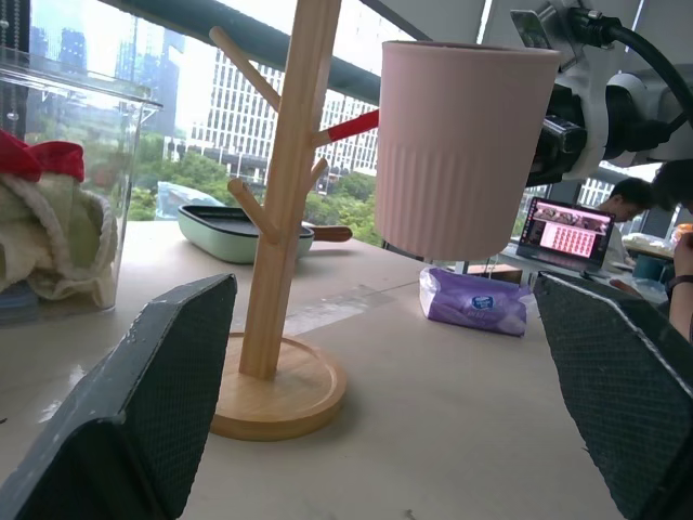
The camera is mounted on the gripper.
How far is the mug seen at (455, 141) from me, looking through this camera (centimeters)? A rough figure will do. Depth: 21 cm.
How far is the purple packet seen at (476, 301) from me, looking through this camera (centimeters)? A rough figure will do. Depth: 54 cm.
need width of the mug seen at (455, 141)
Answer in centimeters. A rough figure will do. I'd put it at 8 cm.
